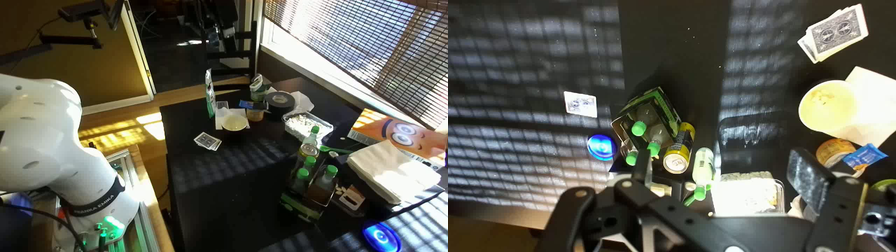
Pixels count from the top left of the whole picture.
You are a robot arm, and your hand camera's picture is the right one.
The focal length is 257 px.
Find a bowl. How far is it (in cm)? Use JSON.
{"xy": [829, 108], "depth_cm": 56.9}
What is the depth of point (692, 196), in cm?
78.8
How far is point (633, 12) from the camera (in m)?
0.551
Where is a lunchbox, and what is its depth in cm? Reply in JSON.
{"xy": [745, 194], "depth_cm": 71.2}
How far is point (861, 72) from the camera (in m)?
0.533
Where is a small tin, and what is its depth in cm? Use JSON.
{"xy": [833, 150], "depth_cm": 59.1}
